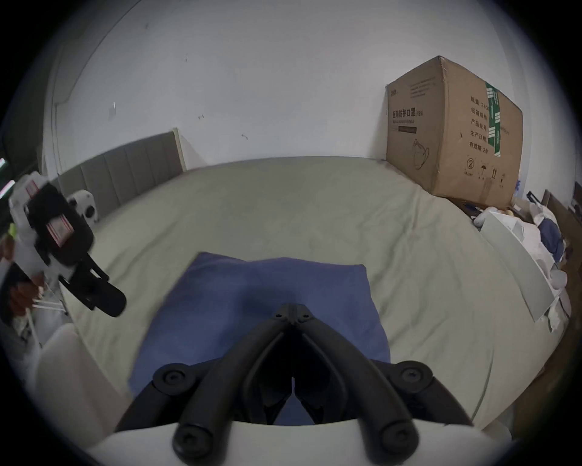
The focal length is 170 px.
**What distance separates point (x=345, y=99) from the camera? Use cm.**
I'd say 79.6 cm.

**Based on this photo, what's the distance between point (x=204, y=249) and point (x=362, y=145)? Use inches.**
That's roughly 41.7 in.

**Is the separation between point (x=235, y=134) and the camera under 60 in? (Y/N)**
Y

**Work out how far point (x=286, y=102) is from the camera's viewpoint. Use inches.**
Its depth is about 34.2 in.

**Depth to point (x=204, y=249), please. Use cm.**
The depth is 27.7 cm.

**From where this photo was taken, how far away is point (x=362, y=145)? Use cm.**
I'd say 93.2 cm.

